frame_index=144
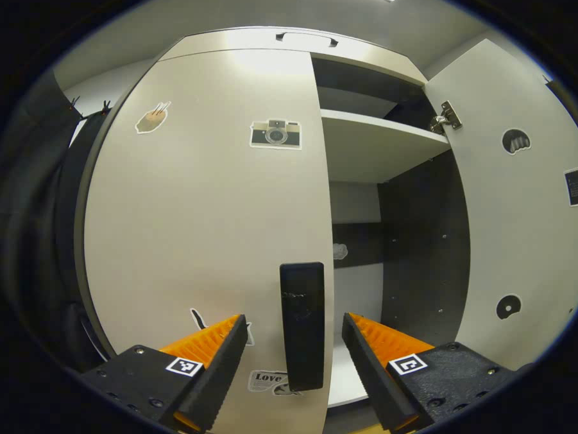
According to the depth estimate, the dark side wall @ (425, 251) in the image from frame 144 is 35 centimeters from the camera.
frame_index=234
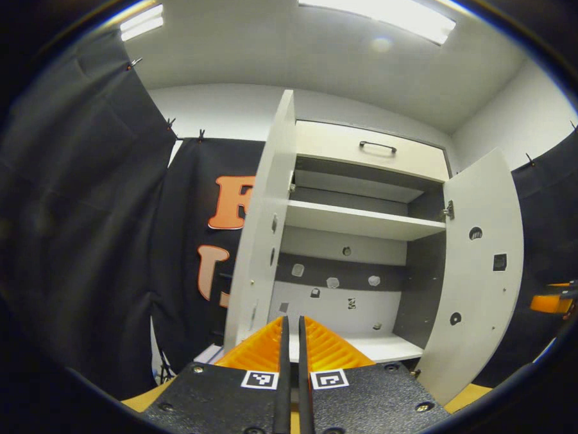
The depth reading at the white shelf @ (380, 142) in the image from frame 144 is 27 centimeters.
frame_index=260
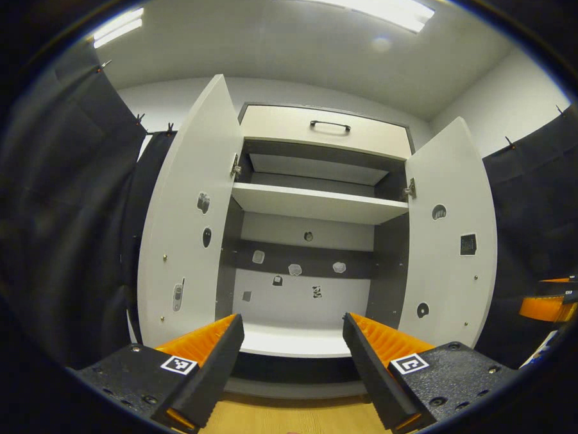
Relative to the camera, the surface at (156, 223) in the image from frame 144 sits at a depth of 16 centimeters.
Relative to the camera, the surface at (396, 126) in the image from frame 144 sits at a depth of 23 centimeters.
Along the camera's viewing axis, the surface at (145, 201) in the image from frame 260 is 76 centimeters out.
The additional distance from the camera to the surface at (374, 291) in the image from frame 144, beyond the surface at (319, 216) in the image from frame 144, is 33 centimeters.
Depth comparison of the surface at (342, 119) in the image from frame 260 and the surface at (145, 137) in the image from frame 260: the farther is the surface at (145, 137) in the image from frame 260.
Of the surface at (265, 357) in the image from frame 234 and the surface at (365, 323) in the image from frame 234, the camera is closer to the surface at (265, 357) in the image from frame 234.
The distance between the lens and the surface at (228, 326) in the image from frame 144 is 13 centimeters.
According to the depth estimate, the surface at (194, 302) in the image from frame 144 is 16 centimeters from the camera.
